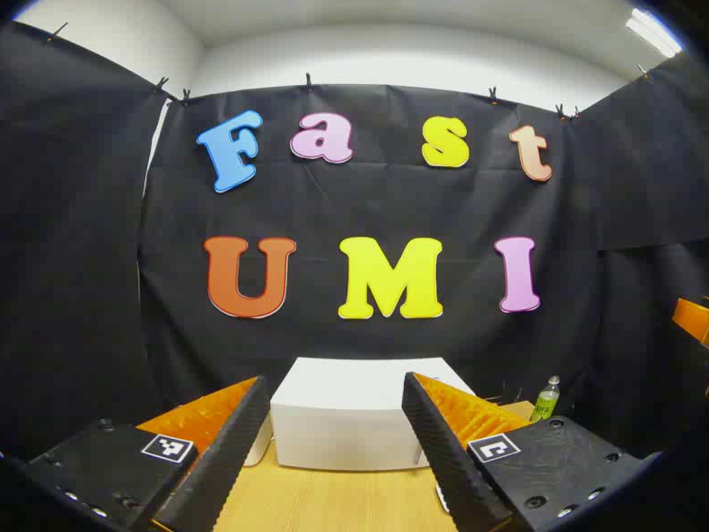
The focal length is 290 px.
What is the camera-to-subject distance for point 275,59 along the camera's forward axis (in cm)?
127.4

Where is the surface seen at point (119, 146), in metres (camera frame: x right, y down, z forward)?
(-0.792, -0.451, 0.653)

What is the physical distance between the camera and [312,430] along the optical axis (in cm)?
45.7

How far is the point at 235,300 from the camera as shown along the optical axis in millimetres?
862

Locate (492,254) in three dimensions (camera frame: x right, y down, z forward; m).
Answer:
(0.462, -0.040, 0.888)

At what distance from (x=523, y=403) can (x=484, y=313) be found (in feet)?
1.35

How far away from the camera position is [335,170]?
91.1 cm

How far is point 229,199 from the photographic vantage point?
892 millimetres

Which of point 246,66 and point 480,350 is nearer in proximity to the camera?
point 480,350

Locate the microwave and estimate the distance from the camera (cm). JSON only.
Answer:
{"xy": [343, 417], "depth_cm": 45.9}

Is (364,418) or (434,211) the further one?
(434,211)

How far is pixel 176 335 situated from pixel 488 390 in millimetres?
1109

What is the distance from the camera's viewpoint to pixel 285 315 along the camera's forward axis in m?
0.88

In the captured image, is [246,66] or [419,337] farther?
[246,66]

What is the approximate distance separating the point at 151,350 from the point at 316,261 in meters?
0.72

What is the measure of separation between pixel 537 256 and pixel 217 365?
118.5cm

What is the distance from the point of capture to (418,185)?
0.92 m

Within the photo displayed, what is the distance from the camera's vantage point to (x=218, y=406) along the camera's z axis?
0.10 meters
